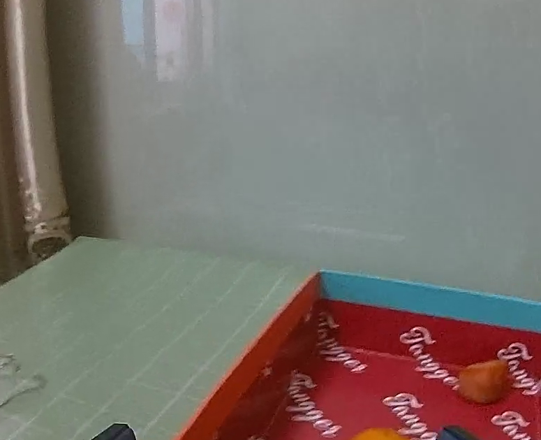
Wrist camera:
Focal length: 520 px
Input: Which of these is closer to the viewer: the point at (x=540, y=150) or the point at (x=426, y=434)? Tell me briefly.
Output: The point at (x=426, y=434) is nearer.
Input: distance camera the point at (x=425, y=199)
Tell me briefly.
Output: That's 49.1 cm.
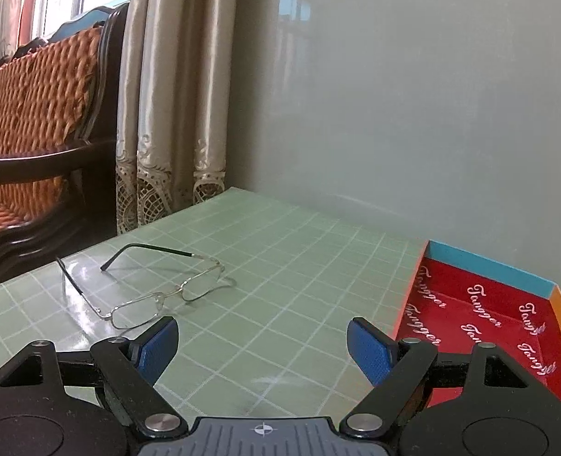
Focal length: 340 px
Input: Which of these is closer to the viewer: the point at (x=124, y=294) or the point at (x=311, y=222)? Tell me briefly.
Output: The point at (x=124, y=294) is nearer.
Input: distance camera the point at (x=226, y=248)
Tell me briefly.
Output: That's 39.6 cm.
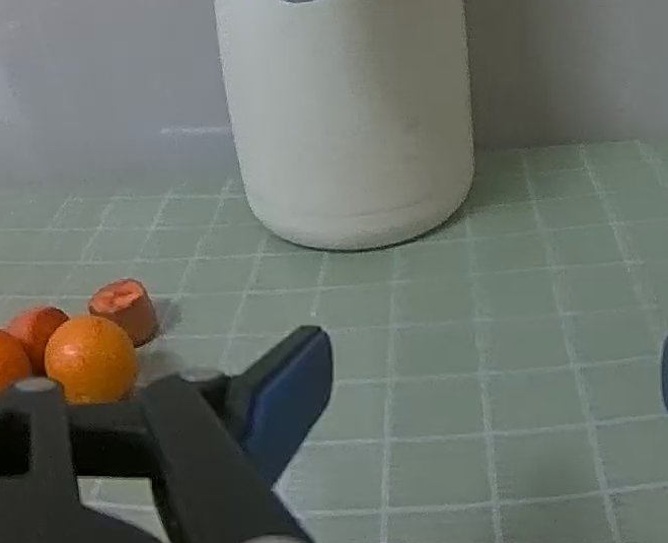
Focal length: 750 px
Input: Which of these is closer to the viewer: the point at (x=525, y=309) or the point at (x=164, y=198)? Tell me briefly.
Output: The point at (x=525, y=309) is nearer.
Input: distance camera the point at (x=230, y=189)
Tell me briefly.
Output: That's 46.6 cm.
